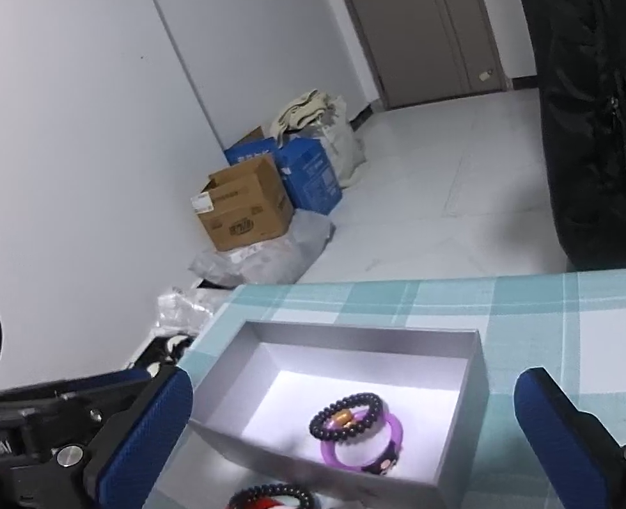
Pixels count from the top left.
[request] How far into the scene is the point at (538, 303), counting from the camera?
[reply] Roughly 273 millimeters.
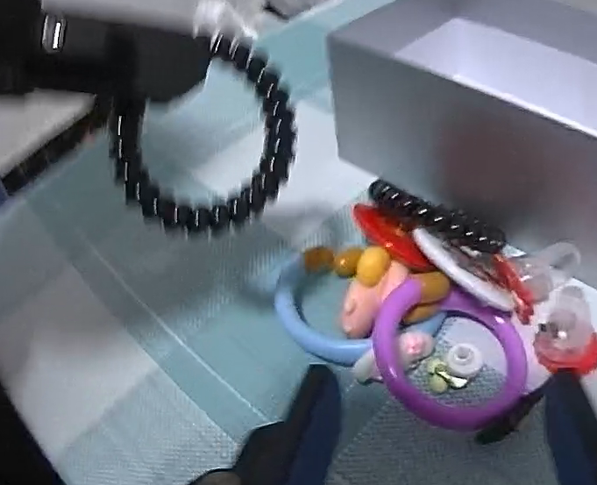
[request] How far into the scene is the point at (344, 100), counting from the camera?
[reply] Roughly 224 millimeters.
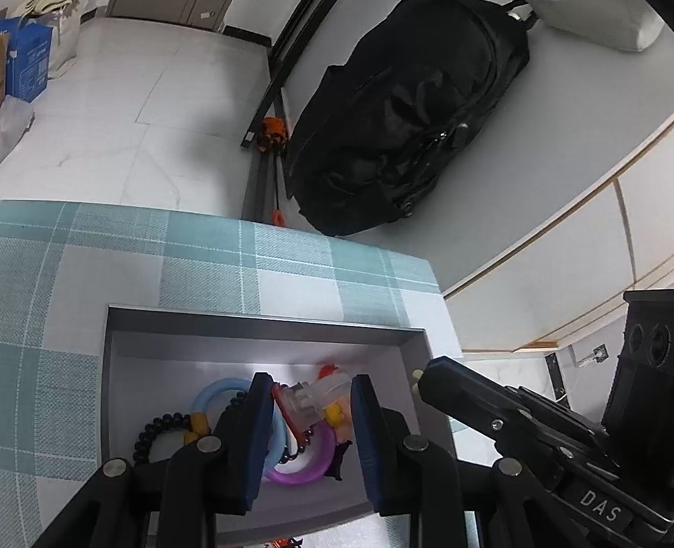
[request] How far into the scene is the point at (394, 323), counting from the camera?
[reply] Roughly 281 millimeters.
